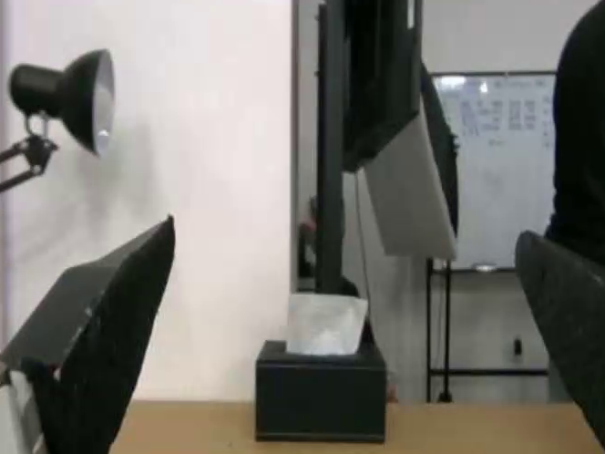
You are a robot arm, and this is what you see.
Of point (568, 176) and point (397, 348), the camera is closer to point (568, 176).
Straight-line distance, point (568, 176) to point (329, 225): 69.8 cm.
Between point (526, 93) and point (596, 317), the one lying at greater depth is point (526, 93).
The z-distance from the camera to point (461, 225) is 277.7 cm.
